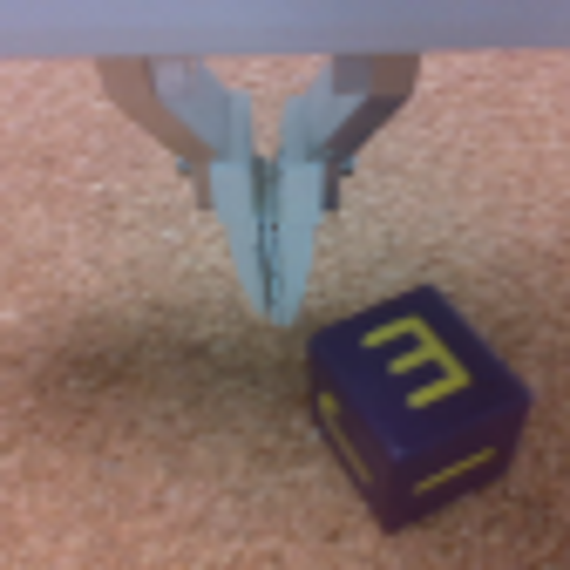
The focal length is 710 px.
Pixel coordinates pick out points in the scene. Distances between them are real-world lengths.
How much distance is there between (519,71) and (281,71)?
93mm

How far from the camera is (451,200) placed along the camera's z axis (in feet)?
0.771

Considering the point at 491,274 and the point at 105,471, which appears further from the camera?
the point at 491,274

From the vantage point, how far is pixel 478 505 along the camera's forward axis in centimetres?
16.6

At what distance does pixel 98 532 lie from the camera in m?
0.166

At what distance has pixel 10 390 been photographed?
0.193 metres

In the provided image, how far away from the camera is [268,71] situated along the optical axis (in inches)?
11.13

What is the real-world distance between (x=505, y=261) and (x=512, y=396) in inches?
3.17

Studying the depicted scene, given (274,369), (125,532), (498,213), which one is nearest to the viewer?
(125,532)

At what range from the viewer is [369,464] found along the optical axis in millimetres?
151

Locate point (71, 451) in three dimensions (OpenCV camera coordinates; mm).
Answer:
(-55, 41, 180)

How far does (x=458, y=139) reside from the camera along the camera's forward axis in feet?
0.839

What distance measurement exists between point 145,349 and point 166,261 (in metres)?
0.034

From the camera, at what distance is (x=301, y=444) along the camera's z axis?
0.584 feet

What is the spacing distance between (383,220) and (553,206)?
5.4 cm

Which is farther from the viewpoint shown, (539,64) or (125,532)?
(539,64)

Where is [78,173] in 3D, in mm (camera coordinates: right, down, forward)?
(-75, -40, 251)

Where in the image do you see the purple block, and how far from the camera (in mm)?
(417, 383), 146 mm
